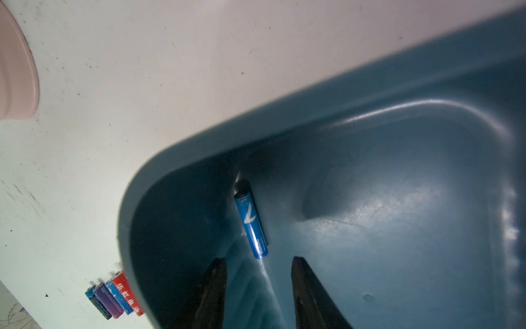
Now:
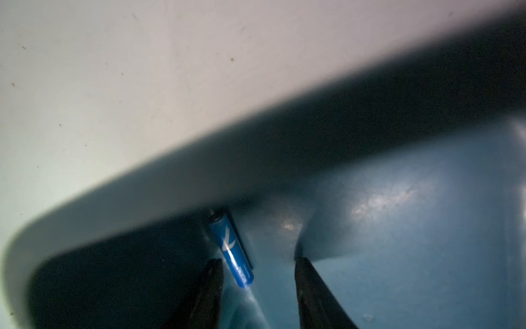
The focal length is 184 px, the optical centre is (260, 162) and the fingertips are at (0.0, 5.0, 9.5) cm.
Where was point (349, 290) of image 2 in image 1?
[352, 268]
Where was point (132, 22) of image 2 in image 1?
[172, 49]
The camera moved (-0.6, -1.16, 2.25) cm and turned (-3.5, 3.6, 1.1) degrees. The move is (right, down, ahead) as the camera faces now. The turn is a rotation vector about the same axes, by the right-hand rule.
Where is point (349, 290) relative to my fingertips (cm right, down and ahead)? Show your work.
In image 1: (352, 268)
Lens distortion: small
Without the rotation = (352, 268) rotated by (3.5, -3.6, -1.1) degrees = (337, 249)
Parallax in y = 249 − 290 = -41 px
Pixels from centre = 249 − 162 = 87 px
Depth = (focal length × move down − pixels from centre × move ahead) ÷ parallax = (184 × (-1.16) − 87 × 2.25) ÷ (-41) = (-213.44 − 195.75) ÷ (-41) = -409.19 ÷ (-41) = 10.0 cm
Right of the camera ≈ 4.8 cm
Down from the camera ≈ 6.5 cm
From the fingertips = (right, down, depth) − fingertips = (4.8, 6.5, 10.0) − (0.0, 5.0, 9.5) = (4.8, 1.5, 0.5) cm
Between the fingers? maybe
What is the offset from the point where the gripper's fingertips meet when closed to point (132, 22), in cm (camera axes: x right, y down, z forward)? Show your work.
In image 1: (172, 49)
Lens distortion: small
Without the rotation = (172, 49) rotated by (3.5, -3.6, -1.1) degrees = (151, 31)
Parallax in x = 151 − 132 = 19 px
Pixels from centre = 151 − 260 = -109 px
Depth = (focal length × move right − pixels from centre × move ahead) ÷ parallax = (184 × (-0.6) − (-109) × 2.25) ÷ 19 = (-110.4 − (-245.25)) ÷ 19 = 134.85 ÷ 19 = 7.1 cm
Right of the camera ≈ -5.0 cm
Down from the camera ≈ -5.1 cm
From the fingertips = (right, down, depth) − fingertips = (-5.0, -5.1, 7.1) − (0.0, 5.0, 9.5) = (-5.0, -10.1, -2.4) cm
Between the fingers? no
